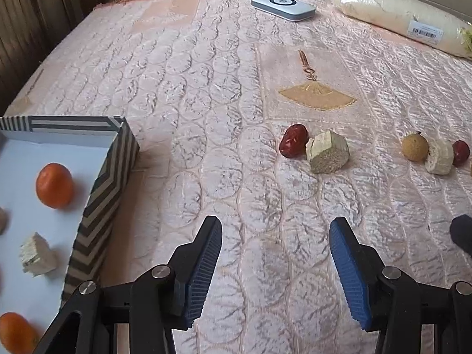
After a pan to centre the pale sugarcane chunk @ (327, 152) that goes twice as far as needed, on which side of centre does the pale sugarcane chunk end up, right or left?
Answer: Left.
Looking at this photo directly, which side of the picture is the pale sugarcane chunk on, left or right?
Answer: Right.
